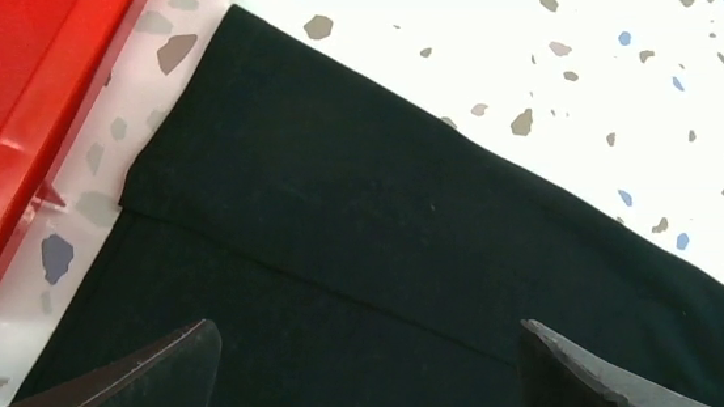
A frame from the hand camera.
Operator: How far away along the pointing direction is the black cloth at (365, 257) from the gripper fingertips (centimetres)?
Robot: I'd say 9.7 centimetres.
